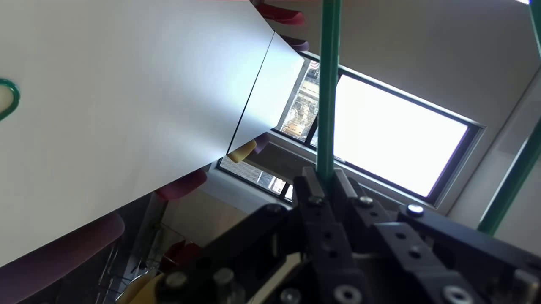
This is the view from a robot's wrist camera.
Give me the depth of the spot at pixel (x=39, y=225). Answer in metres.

Somewhere near 0.593 m.

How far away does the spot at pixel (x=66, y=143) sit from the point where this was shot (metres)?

Looks like 0.567 m.

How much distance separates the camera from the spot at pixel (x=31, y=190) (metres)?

That's 0.538 m.

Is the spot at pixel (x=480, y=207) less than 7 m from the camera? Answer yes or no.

yes

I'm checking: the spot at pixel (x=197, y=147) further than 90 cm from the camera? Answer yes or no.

yes

